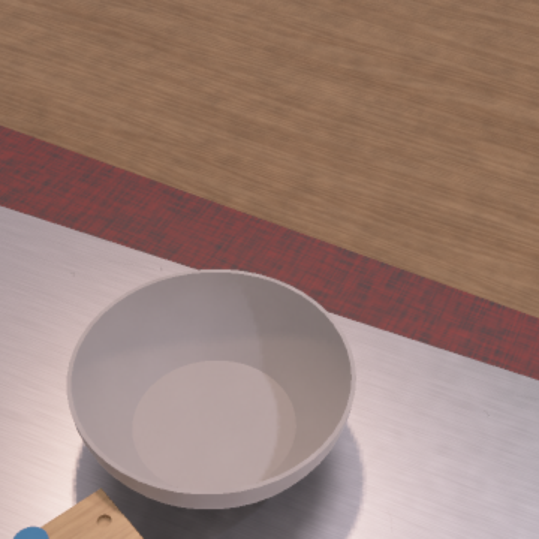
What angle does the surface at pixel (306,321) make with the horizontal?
72 deg
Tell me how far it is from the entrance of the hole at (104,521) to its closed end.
0.3 centimeters
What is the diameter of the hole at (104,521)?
0.9 centimeters
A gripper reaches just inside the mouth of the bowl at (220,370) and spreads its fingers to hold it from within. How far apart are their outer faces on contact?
17.6 centimeters
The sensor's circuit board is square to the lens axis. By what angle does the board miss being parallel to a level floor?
45 deg
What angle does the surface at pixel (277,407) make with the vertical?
90 deg
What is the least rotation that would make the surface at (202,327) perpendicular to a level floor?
40 deg
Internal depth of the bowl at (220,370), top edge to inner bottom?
5.6 centimeters
